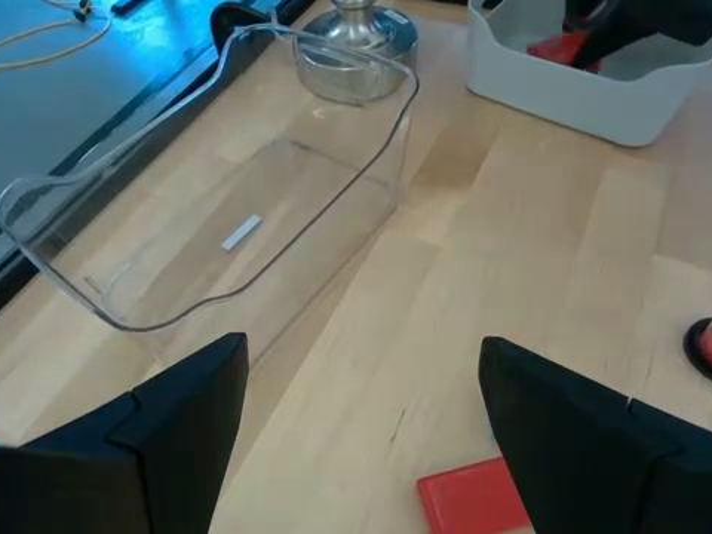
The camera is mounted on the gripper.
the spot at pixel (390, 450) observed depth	0.29 m
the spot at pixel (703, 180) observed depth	0.41 m
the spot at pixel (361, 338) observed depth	0.33 m
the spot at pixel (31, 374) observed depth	0.32 m
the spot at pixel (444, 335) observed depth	0.33 m
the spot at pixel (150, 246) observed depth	0.39 m
